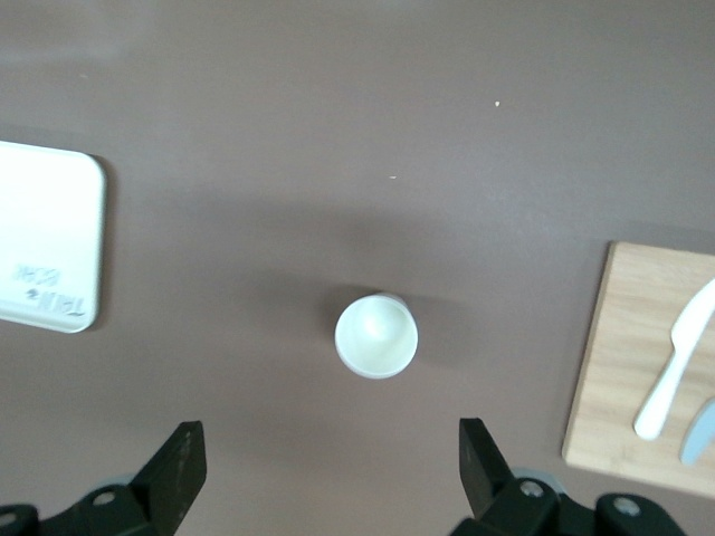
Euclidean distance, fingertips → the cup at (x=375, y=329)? 10.8 in.
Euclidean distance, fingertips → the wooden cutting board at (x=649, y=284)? 15.4 in.
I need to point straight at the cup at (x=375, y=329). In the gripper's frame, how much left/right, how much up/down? Right: 1.2 in, then down: 1.3 in.
